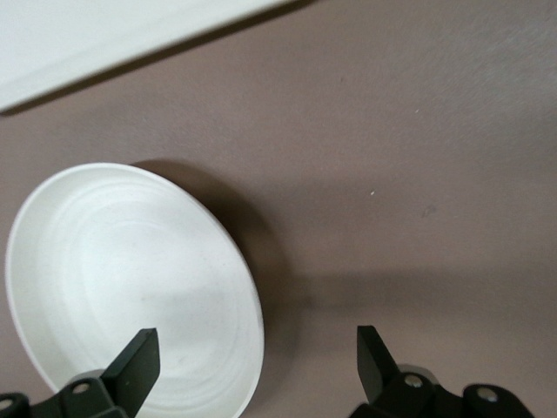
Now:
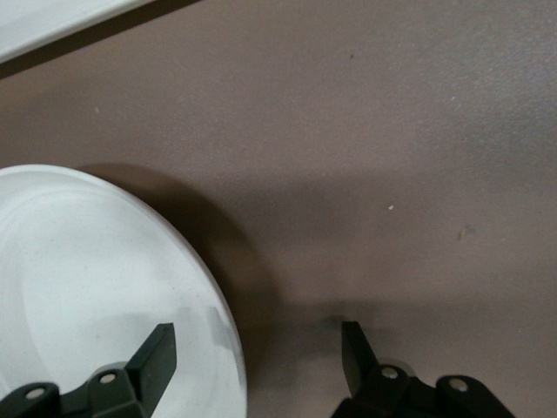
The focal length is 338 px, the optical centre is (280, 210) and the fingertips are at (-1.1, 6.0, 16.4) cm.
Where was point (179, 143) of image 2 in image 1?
[209, 145]
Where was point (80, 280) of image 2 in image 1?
[129, 255]
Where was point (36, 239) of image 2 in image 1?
[93, 222]
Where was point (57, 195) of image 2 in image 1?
[113, 186]
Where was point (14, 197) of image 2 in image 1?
[80, 188]
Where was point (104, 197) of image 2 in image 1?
[151, 187]
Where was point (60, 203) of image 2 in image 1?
[115, 192]
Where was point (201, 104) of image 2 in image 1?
[227, 115]
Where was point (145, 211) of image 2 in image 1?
[187, 200]
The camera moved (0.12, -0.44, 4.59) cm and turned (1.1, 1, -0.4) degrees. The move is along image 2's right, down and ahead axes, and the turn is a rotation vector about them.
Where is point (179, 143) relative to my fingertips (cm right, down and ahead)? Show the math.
Same point in image 1: (209, 145)
Lens distortion: small
Without the rotation = (209, 145) rotated by (-1.1, -1, 0.4) degrees = (204, 151)
Parallax in x = 204 - 179 = 25 px
Pixels from centre = 204 - 280 = -76 px
Depth = (focal length * move right - pixels from centre * move ahead) / parallax = (338 * 0.12 - (-76) * 4.59) / 25 = (40.56 - (-348.84)) / 25 = 389.4 / 25 = 15.6 cm
Right of the camera = (x - centre x) * depth / focal length = (179 - 280) * 15.6 / 338 = -4.7 cm
Down from the camera = (y - centre y) * depth / focal length = (143 - 210) * 15.6 / 338 = -3.1 cm
From the fingertips = (right, down, depth) - fingertips = (-4.7, -3.1, 15.6) - (-1.1, 6.0, 16.4) = (-3.6, -9.1, -0.8) cm
Between the fingers? no
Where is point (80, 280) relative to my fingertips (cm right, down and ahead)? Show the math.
Same point in image 1: (129, 255)
Lens distortion: small
Without the rotation = (129, 255) rotated by (-1.1, -1, 0.4) degrees = (121, 261)
Parallax in x = 121 - 80 = 41 px
Pixels from centre = 121 - 280 = -159 px
Depth = (focal length * move right - pixels from centre * move ahead) / parallax = (338 * 0.12 - (-159) * 4.59) / 41 = (40.56 - (-729.81)) / 41 = 770.37 / 41 = 18.8 cm
Right of the camera ~ -11.3 cm
Down from the camera ~ 4.0 cm
From the fingertips = (right, down, depth) - fingertips = (-11.3, 4.0, 18.8) - (-1.1, 6.0, 16.4) = (-10.2, -2.0, 2.4) cm
Between the fingers? no
